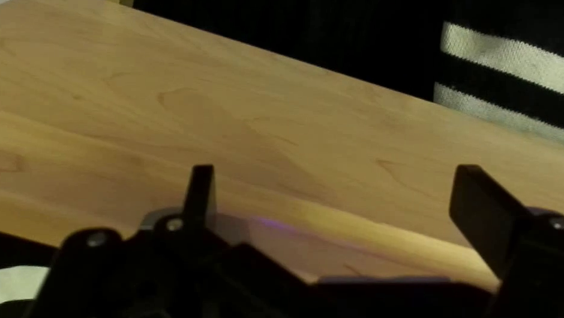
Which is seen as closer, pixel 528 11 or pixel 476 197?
pixel 476 197

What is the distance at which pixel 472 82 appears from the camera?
15.39 inches

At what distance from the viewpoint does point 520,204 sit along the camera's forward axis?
0.135 m

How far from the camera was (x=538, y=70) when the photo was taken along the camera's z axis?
0.375m

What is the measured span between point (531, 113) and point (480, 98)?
44 millimetres

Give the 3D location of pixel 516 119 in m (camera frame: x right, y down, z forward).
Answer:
(0.202, -0.034, 0.396)

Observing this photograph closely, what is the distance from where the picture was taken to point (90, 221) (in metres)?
0.150

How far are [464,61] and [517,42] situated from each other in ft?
0.136

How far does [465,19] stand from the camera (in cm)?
38.3

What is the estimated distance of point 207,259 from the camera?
9.5 cm

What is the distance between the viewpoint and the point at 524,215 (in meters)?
0.131

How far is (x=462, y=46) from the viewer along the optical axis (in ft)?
1.277

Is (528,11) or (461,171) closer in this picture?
(461,171)

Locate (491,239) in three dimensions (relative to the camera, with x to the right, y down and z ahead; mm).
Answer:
(64, 25, 142)

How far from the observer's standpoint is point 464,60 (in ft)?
1.280

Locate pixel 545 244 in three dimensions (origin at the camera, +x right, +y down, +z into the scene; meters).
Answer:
(0.062, 0.020, 0.109)

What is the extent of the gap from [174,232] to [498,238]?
9.6cm

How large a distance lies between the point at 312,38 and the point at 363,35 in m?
0.064

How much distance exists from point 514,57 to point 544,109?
0.177 ft

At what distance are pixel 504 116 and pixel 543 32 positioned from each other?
0.242 ft
